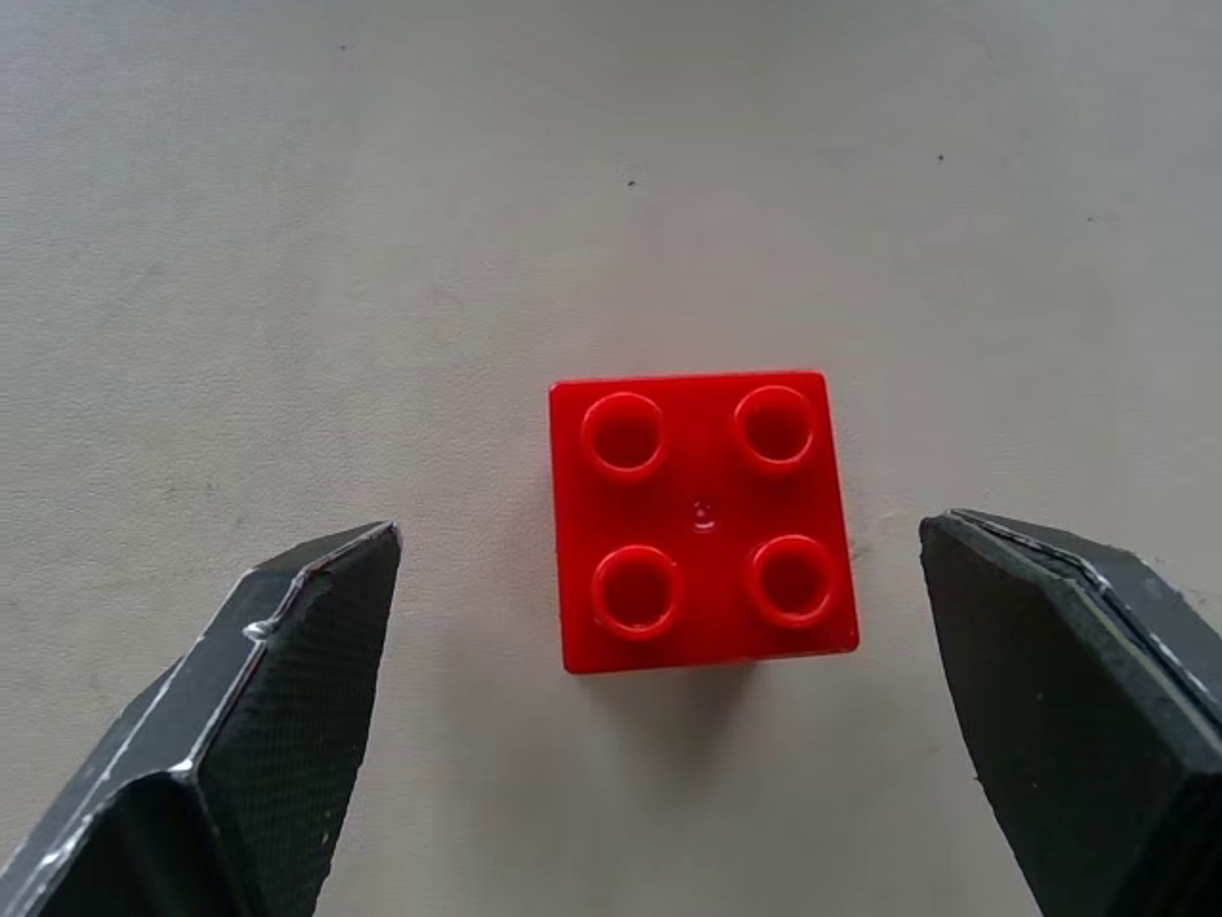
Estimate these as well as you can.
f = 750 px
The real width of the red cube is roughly 36 millimeters.
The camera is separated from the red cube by 93 millimeters.
